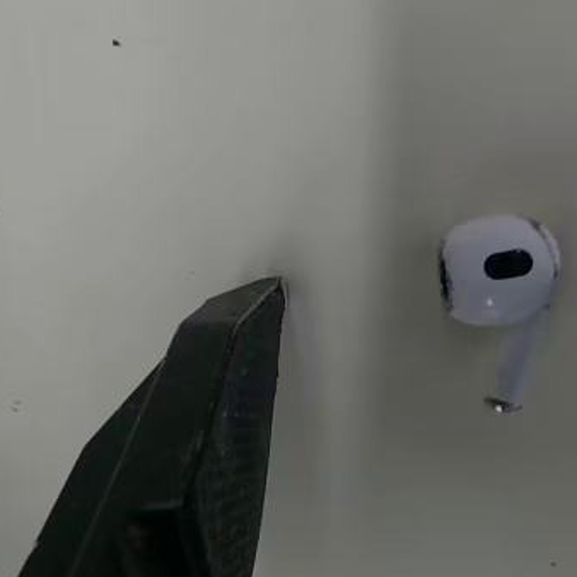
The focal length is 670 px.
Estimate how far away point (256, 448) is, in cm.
8.1
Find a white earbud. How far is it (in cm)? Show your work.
Pixel: (497, 260)
Edges: (442, 298), (545, 323)
Span in the image = √((545 - 442)² + (323 - 298)²) = 106 px
True span ≈ 1.7 cm
Distance from the camera = focal length · true span / span in the image = 670 · 1.7 / 106 = 10.7 cm
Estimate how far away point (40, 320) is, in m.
0.102
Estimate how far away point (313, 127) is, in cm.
9.4
